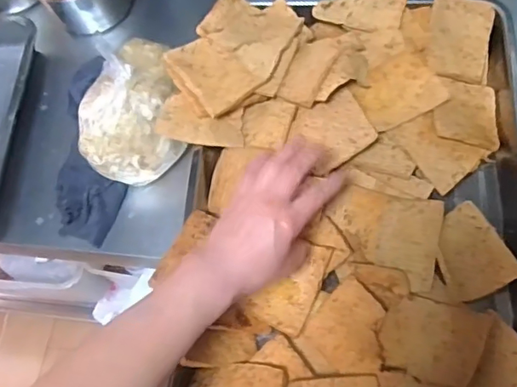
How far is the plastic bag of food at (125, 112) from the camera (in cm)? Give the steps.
Opposite edges: (134, 38), (134, 186)
True size ≈ 20.1 cm
Apparent size = 186 - 38 = 148 px
Focal length ≈ 530 px
Distance = focal length * true size / apparent size = 530 * 20.1 / 148 = 72.0 cm
